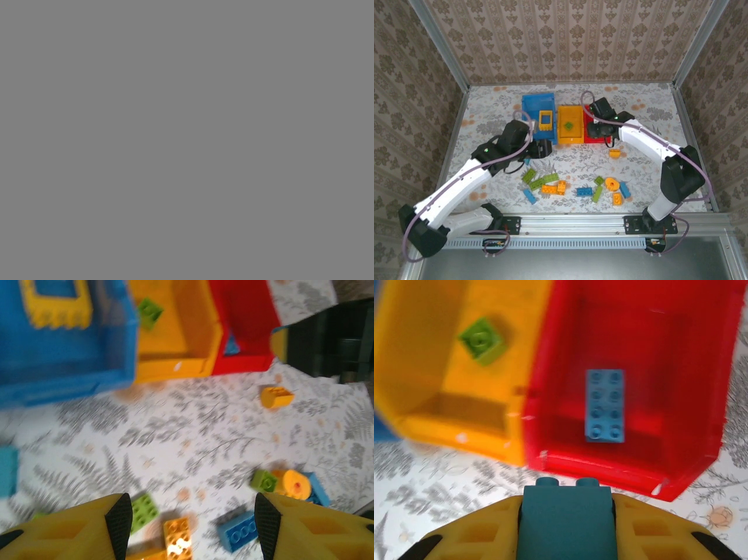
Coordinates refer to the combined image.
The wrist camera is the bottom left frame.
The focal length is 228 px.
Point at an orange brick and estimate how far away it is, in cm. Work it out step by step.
Pixel: (177, 537)
Endpoints: (165, 541), (190, 538)
Apparent span = √((190 − 165)² + (541 − 538)²) = 25 px
Real span ≈ 3.2 cm
Depth = focal length × real span ÷ apparent span = 228 × 3.2 ÷ 25 = 29.2 cm
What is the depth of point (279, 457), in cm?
40.0
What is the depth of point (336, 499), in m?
0.446
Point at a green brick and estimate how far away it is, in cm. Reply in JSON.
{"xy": [143, 510], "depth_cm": 27.3}
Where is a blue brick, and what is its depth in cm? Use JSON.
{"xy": [238, 531], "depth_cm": 31.0}
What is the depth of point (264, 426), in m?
0.399
